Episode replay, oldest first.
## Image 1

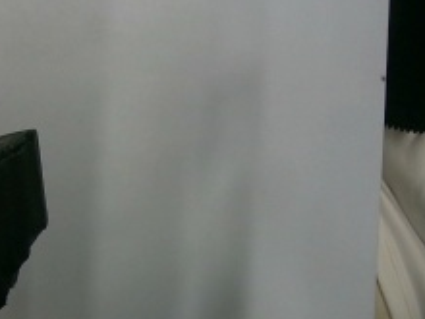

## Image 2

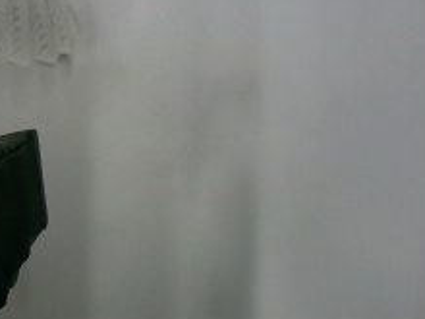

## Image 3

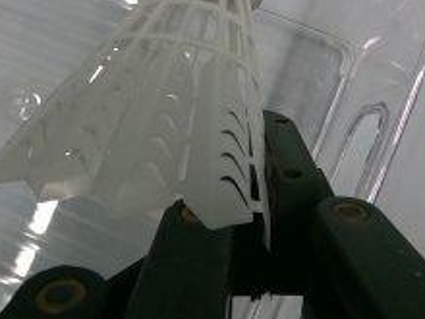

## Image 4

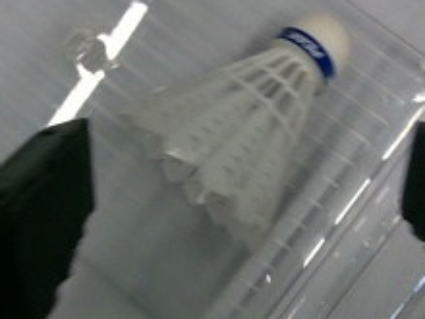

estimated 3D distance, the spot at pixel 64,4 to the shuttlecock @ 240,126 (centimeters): 9.7
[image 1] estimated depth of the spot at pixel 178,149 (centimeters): 19.2
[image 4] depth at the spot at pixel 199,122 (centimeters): 12.9
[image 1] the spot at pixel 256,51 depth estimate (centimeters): 19.3
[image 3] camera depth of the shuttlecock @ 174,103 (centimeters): 8.3
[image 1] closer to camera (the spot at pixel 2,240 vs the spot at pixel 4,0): spot at pixel 2,240
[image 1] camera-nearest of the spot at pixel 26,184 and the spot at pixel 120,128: spot at pixel 26,184
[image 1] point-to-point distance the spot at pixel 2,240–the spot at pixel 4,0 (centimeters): 14.5
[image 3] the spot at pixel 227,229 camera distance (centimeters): 7.5
